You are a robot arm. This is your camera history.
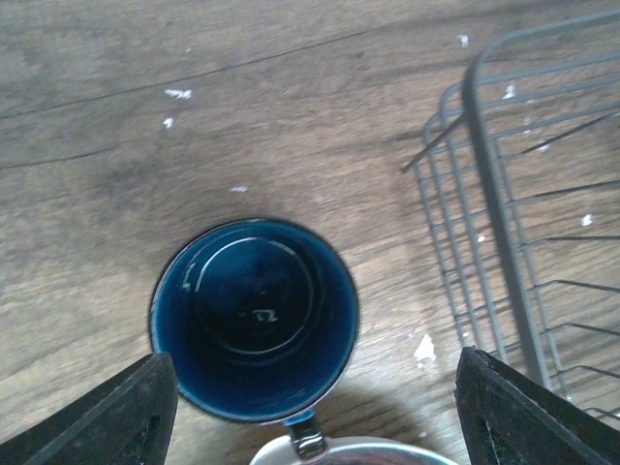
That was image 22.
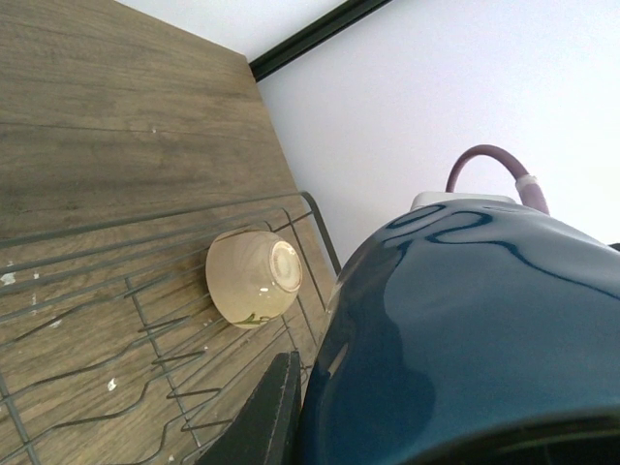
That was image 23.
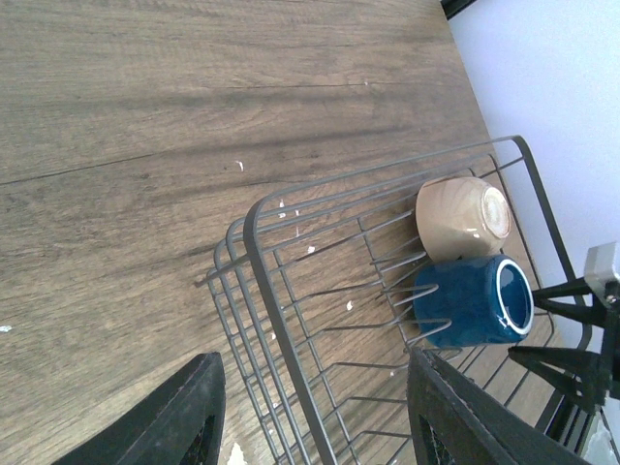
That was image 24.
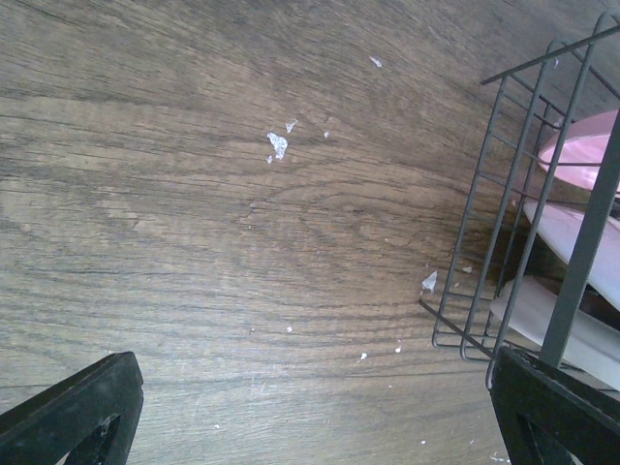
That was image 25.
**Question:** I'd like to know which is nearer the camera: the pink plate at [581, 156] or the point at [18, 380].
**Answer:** Between the pink plate at [581, 156] and the point at [18, 380], the lens is nearest to the point at [18, 380].

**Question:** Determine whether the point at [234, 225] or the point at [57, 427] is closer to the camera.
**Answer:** Measured from the camera, the closer of the point at [234, 225] and the point at [57, 427] is the point at [57, 427].

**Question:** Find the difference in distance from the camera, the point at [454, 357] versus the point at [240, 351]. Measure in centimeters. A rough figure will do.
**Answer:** From the camera, the point at [454, 357] is more distant than the point at [240, 351] by 10 centimeters.

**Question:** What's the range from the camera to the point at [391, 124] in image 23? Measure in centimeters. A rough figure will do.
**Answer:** The depth of the point at [391, 124] in image 23 is 68 centimeters.

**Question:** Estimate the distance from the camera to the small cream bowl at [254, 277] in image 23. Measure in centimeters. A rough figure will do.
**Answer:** Seen from the camera, the small cream bowl at [254, 277] in image 23 lies at a depth of 39 centimeters.

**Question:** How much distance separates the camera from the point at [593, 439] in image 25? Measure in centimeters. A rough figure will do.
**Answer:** The distance from the camera to the point at [593, 439] in image 25 is 6 centimeters.

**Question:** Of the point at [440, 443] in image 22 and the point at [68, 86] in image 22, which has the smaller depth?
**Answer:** From the camera's viewpoint, the closer of the point at [440, 443] in image 22 and the point at [68, 86] in image 22 is the point at [68, 86] in image 22.

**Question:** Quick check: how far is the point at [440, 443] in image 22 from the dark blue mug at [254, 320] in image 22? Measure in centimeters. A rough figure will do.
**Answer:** In the real scene, the point at [440, 443] in image 22 and the dark blue mug at [254, 320] in image 22 are separated by 16 centimeters, point to point.

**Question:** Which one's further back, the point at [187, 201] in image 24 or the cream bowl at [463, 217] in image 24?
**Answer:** Between the point at [187, 201] in image 24 and the cream bowl at [463, 217] in image 24, the one lying at greater depth is the cream bowl at [463, 217] in image 24.

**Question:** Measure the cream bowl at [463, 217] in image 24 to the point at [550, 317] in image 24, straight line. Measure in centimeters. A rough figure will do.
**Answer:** Going straight from the cream bowl at [463, 217] in image 24 to the point at [550, 317] in image 24 covers 40 centimeters.

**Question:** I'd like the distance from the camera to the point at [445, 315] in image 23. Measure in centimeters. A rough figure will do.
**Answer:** The distance between the lens and the point at [445, 315] in image 23 is 7 centimeters.

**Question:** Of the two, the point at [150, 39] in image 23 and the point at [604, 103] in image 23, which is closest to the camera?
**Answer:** Measured from the camera, the closer of the point at [150, 39] in image 23 and the point at [604, 103] in image 23 is the point at [150, 39] in image 23.

